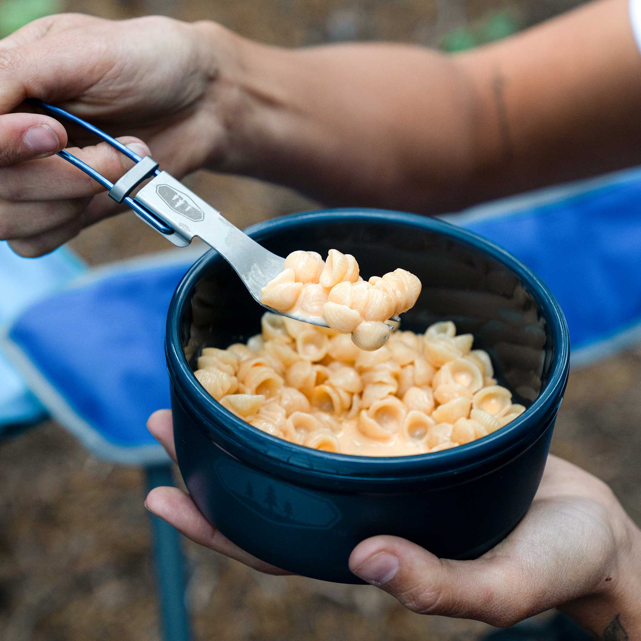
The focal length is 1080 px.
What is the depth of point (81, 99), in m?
0.480
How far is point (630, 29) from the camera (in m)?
0.587
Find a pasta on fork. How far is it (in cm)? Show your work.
Location: (341, 295)
Opposite edges: (271, 280), (409, 308)
Apparent span = √((409 - 271)² + (308 - 280)²) = 141 px
True span ≈ 5.3 cm
Distance = focal length × true span / apparent span = 1080 × 5.3 / 141 = 40.6 cm
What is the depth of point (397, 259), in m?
0.460
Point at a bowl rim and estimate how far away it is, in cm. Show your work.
Location: (351, 461)
Opposite edges: (168, 368), (566, 361)
Apparent span = √((566 - 168)² + (368 - 361)²) = 398 px
True span ≈ 13.5 cm
Distance = focal length × true span / apparent span = 1080 × 13.5 / 398 = 36.6 cm
